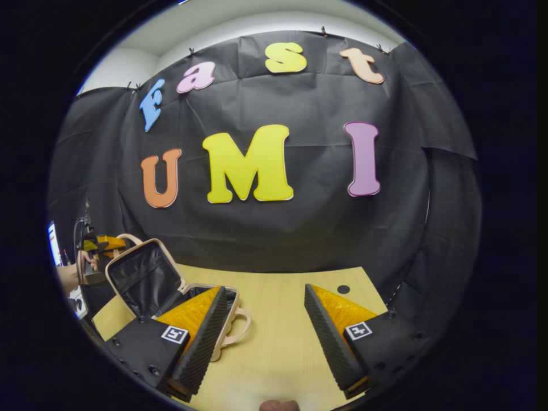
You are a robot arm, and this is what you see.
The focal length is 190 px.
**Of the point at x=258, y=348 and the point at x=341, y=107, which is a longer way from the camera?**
The point at x=341, y=107 sits farther back.

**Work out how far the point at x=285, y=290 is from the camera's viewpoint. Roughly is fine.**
That's 65 cm.

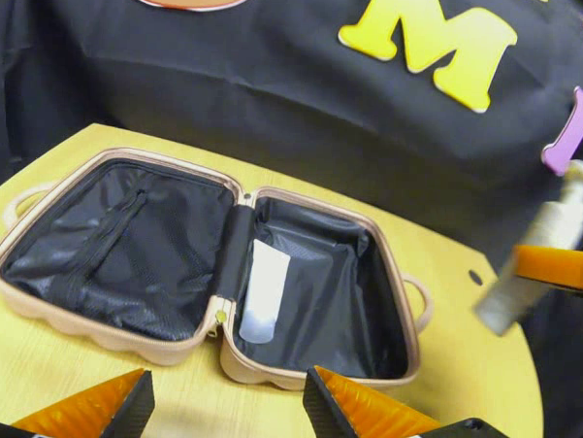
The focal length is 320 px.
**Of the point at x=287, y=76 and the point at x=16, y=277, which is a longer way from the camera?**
The point at x=287, y=76 sits farther back.

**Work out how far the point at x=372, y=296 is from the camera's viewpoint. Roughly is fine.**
That's 40 cm.

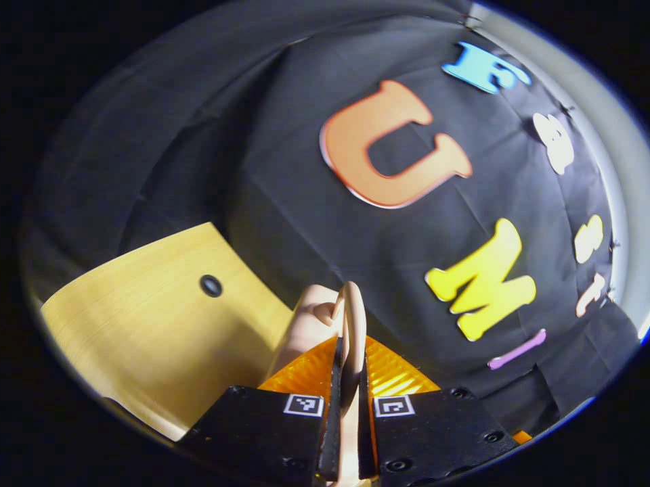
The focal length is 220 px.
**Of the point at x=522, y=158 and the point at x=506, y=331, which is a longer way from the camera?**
The point at x=506, y=331 sits farther back.

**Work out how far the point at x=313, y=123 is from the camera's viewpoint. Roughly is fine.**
That's 36 cm.

